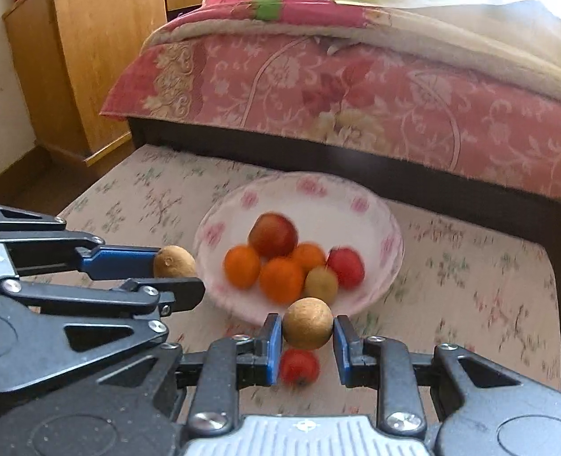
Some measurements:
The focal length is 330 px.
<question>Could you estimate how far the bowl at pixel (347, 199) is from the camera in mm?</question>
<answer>328 mm.</answer>
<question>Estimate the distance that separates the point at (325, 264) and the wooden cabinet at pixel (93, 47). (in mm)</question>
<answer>799 mm.</answer>
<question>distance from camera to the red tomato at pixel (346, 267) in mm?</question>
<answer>256 mm.</answer>
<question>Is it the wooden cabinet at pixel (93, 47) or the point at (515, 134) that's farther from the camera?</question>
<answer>The wooden cabinet at pixel (93, 47).</answer>
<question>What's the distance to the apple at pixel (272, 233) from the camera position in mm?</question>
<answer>276 mm.</answer>
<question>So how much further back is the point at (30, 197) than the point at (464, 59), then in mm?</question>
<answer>658 mm.</answer>
